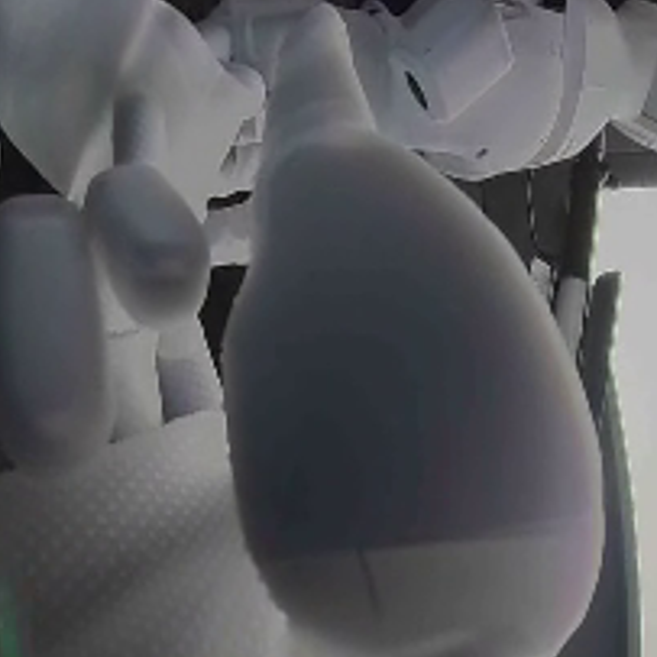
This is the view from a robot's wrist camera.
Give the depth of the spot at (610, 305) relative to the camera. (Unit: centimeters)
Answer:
53.1
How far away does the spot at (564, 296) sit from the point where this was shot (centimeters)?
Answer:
57.8
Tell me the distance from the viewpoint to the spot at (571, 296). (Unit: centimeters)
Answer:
57.5
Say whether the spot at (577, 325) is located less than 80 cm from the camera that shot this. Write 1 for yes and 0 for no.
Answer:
1
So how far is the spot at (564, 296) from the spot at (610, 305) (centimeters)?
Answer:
6.6
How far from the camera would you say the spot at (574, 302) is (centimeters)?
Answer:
57.2
